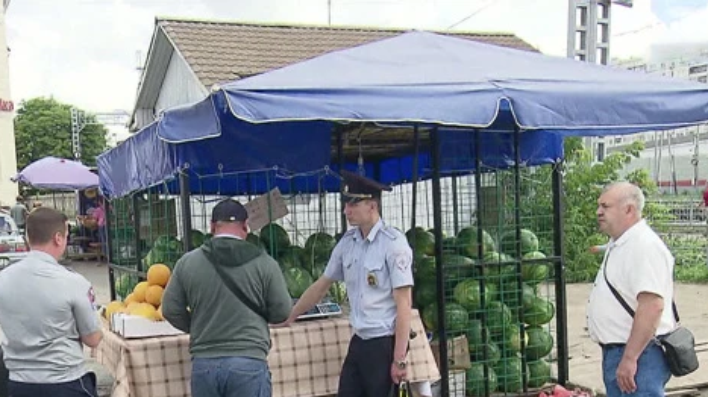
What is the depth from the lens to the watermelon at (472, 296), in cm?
607.8
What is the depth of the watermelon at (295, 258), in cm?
586.3
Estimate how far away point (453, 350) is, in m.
6.000
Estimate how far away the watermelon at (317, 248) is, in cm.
592.6
